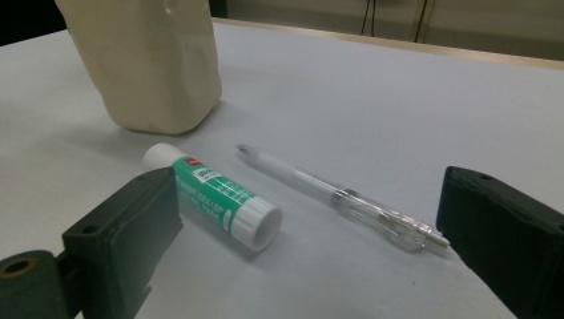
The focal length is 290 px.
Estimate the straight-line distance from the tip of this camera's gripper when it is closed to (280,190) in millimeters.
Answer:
75

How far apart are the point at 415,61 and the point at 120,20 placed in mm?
310

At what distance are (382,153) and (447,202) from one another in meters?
0.125

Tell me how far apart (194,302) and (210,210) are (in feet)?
0.142

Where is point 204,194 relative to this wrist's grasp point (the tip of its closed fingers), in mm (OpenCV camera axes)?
(-50, 13, 42)

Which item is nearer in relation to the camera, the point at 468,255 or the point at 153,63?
the point at 468,255

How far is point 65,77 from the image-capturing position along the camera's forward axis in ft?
1.122

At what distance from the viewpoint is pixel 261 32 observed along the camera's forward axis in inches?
17.83

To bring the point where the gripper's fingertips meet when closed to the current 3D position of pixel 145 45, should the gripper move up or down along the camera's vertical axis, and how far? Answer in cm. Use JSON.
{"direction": "up", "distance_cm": 7.8}

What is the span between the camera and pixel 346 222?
164 mm

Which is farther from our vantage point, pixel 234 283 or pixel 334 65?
pixel 334 65

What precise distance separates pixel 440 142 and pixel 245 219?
164 mm

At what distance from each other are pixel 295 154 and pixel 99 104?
0.692 feet

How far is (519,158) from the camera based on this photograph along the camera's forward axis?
0.662ft

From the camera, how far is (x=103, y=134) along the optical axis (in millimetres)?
242

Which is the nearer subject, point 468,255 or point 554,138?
point 468,255

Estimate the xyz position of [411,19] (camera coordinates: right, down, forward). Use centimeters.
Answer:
(59.5, -63.9, 131.2)

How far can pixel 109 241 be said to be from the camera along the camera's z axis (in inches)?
2.29

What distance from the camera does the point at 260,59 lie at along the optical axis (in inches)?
14.30

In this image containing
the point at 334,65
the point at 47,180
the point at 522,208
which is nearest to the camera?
the point at 522,208

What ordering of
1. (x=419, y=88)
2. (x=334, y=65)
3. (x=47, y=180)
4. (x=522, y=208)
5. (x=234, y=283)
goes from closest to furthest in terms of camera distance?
1. (x=522, y=208)
2. (x=234, y=283)
3. (x=47, y=180)
4. (x=419, y=88)
5. (x=334, y=65)

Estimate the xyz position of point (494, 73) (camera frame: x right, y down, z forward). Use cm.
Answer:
(23.1, -9.3, 31.1)

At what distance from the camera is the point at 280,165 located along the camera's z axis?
0.198 metres

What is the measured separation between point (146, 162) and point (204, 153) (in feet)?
0.150

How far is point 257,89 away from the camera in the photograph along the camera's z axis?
29.8cm

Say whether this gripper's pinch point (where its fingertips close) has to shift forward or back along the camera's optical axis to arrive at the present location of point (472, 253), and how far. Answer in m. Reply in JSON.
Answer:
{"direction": "back", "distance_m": 0.031}

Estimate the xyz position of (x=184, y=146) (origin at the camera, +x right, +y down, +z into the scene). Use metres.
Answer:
(-0.076, -0.009, 0.225)
